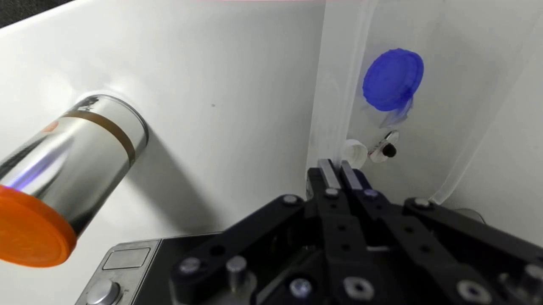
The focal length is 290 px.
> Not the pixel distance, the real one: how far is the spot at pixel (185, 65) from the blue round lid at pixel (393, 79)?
169 mm
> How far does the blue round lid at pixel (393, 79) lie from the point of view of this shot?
223 mm
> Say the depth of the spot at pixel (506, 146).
261 mm
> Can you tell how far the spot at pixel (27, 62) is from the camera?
260 mm
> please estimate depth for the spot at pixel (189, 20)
226 mm
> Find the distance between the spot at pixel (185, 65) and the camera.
248 mm
